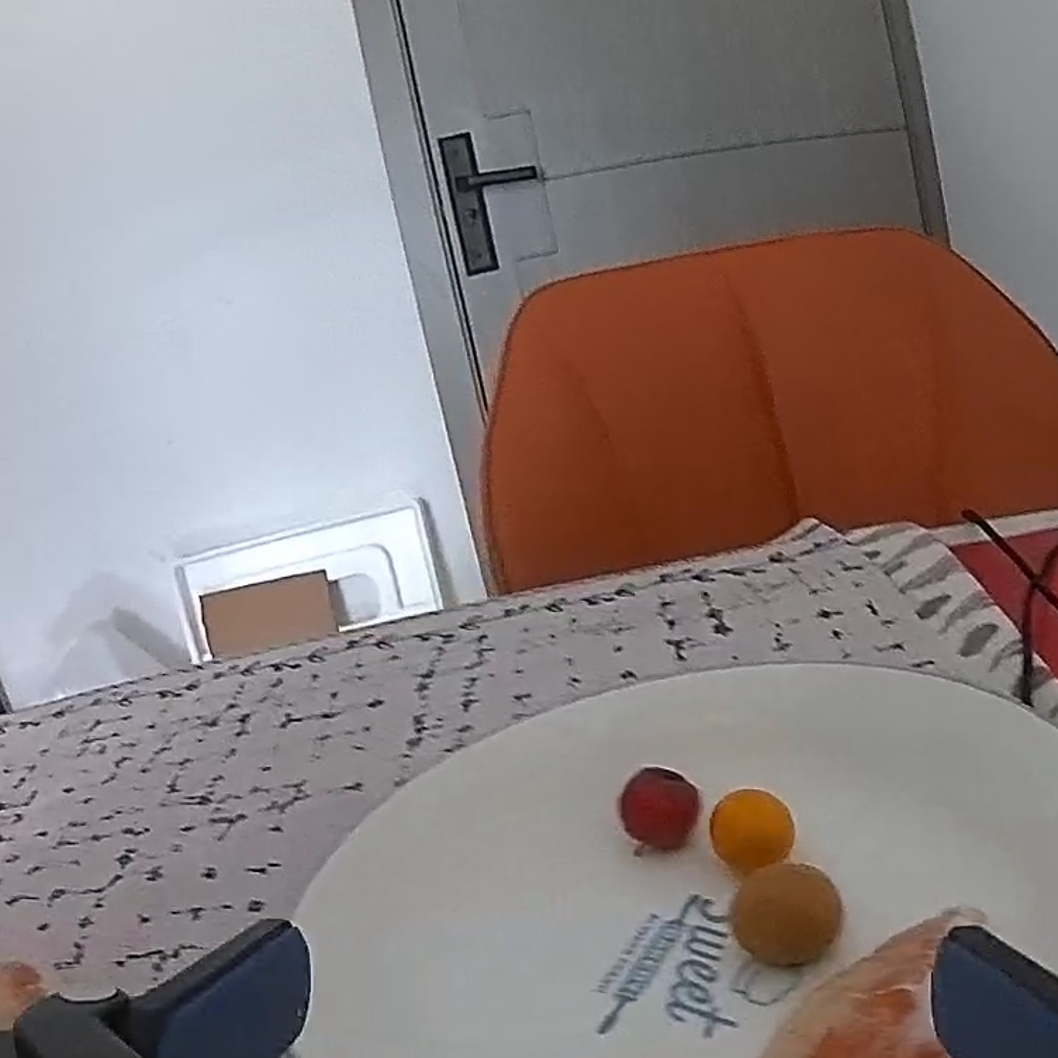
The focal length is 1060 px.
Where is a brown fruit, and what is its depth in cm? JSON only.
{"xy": [784, 906], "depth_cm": 24.1}
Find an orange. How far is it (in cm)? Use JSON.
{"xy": [753, 830], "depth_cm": 28.0}
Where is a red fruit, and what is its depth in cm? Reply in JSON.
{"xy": [659, 805], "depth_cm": 29.9}
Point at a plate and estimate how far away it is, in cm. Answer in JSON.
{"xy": [480, 1033], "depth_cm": 24.7}
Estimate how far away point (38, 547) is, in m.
1.727
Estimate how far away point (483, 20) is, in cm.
142.7
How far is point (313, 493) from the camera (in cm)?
172.5
